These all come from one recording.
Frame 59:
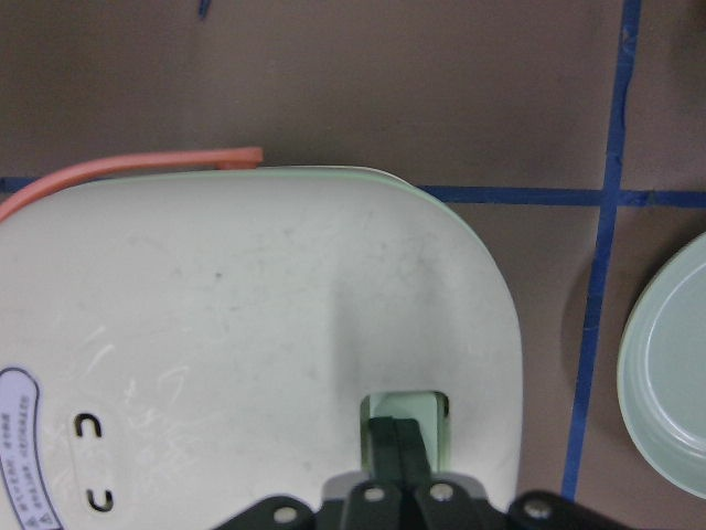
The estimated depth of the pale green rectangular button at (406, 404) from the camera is 149 mm.
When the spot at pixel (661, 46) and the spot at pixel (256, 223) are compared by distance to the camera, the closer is the spot at pixel (256, 223).
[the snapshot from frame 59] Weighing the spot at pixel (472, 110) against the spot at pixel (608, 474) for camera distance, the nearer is the spot at pixel (472, 110).
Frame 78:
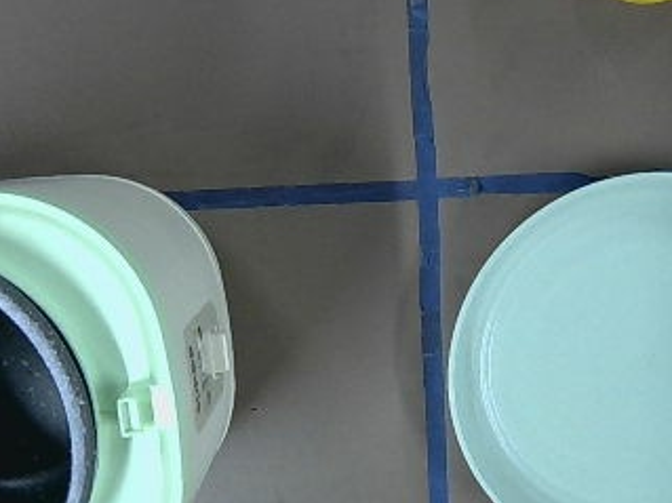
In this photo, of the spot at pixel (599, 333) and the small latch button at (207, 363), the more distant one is the spot at pixel (599, 333).
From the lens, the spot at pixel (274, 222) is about 497 mm away.
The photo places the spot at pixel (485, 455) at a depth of 484 mm.
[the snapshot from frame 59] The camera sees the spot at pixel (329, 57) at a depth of 303 mm.
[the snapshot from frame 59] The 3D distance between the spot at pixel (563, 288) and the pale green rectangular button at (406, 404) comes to 217 mm.
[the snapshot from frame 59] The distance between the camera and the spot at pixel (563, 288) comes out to 330 mm.
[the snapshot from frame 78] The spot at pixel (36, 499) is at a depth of 433 mm.
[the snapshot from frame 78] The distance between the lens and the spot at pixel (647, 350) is 482 mm.
